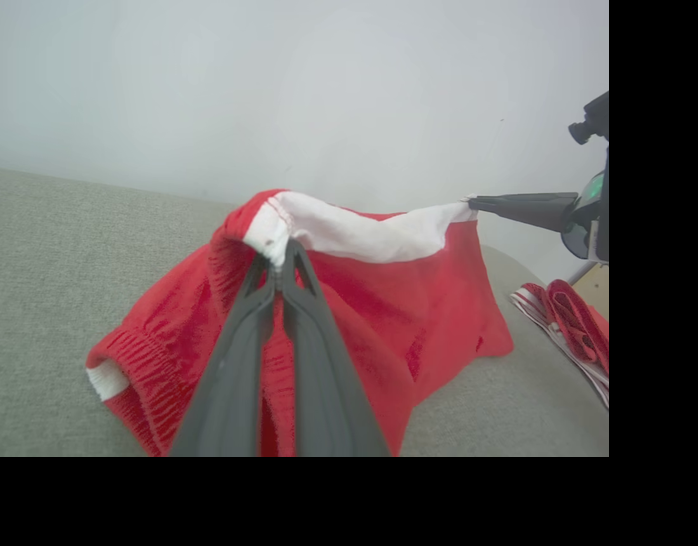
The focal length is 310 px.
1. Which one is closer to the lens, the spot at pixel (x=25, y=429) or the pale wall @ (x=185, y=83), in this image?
The spot at pixel (x=25, y=429).
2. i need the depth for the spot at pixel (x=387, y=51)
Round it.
Its depth is about 47 centimeters.
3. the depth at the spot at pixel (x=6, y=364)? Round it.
Maybe 12 centimeters.
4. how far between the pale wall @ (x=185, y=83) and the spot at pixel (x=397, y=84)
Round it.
Roughly 32 centimeters.
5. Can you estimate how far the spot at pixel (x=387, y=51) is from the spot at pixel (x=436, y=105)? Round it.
My estimate is 14 centimeters.
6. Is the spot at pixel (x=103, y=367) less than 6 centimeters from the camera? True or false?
False.
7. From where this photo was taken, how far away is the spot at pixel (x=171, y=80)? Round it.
I'd say 38 centimeters.
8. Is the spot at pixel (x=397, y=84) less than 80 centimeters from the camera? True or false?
True.
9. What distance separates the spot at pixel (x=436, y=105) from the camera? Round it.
About 55 centimeters.
